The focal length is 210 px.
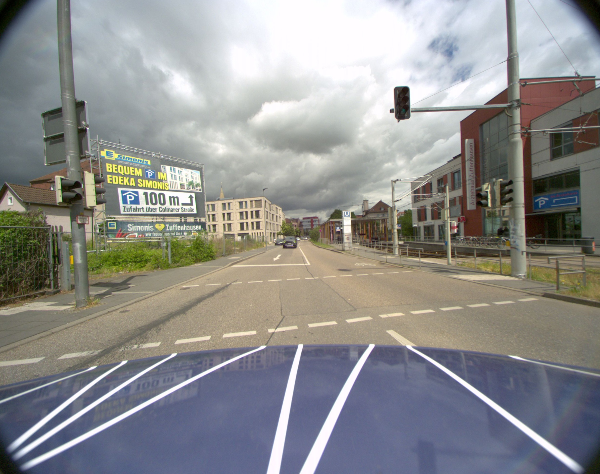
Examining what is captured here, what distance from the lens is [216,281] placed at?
842cm

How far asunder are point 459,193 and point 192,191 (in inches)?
1366

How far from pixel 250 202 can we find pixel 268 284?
2405 inches

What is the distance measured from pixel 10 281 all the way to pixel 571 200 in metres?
33.3

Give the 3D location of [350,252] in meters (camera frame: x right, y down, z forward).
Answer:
(4.68, 1.21, 20.06)

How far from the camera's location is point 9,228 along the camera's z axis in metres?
5.47

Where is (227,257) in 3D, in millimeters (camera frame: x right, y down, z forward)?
(-6100, 1484, 17429)

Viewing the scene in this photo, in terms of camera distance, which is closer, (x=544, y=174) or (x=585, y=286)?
(x=585, y=286)

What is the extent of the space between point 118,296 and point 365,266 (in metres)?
10.4

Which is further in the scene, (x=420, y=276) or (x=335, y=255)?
(x=335, y=255)

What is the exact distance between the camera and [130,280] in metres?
8.94

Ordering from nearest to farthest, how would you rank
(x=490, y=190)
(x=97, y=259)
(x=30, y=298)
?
(x=30, y=298) → (x=490, y=190) → (x=97, y=259)

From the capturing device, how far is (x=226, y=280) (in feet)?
28.6

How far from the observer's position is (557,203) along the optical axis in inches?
744

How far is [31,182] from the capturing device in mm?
29261

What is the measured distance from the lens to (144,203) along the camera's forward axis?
13662mm

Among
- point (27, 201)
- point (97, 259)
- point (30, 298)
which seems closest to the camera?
point (30, 298)

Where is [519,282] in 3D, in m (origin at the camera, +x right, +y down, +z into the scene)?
(7.28, 1.43, 7.01)

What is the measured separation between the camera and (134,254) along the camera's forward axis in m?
11.2

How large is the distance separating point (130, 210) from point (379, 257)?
17277 millimetres

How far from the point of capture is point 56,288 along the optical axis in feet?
20.7

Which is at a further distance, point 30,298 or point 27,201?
point 27,201

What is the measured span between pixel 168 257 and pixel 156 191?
5.60 metres
